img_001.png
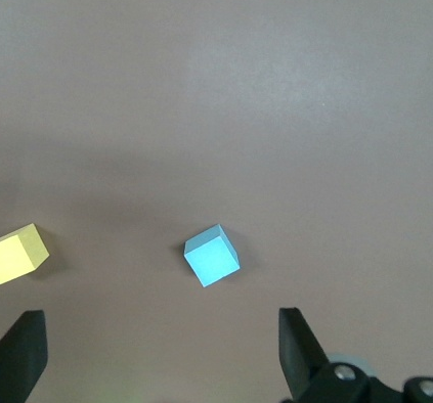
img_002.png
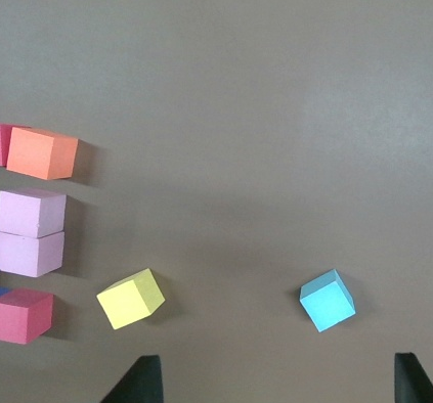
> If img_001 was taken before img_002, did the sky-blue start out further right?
no
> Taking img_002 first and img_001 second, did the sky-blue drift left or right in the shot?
left
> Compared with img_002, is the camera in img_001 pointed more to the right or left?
right
